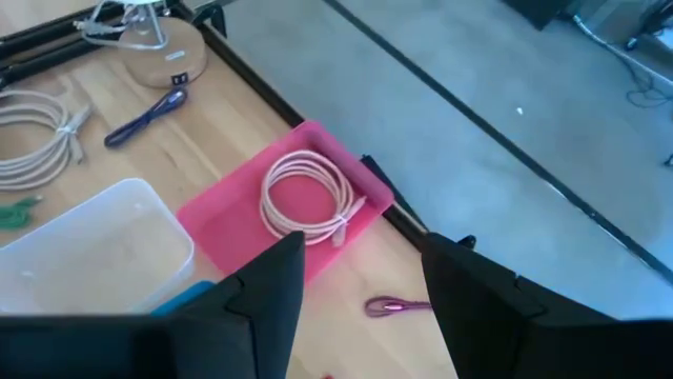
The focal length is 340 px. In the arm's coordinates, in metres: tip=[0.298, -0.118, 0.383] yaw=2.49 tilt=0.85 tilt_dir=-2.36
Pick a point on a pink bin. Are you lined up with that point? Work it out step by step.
Pink bin: pixel (226, 226)
Spot straight below the gripper: (296, 337)
Error right in the image ≈ -0.112 m
Error up in the image ≈ 0.148 m
Image right, in the arm's axes = (cos(yaw), sin(yaw)) = (cos(2.49), sin(2.49)) = (-0.795, 0.606)
Image up, in the arm's axes = (-sin(yaw), cos(yaw)) = (-0.606, -0.795)
Move = error right · image right + error up · image up = -0.112 · (-0.795, 0.606) + 0.148 · (-0.606, -0.795) = (-0.001, -0.186) m
Goal = tip + move = (0.298, -0.118) + (-0.001, -0.186) = (0.297, -0.304) m
Distance to move = √((-0.001)² + (-0.186)²) = 0.186 m
Lined up (within 0.02 m)? 0.186 ≥ 0.02, so no
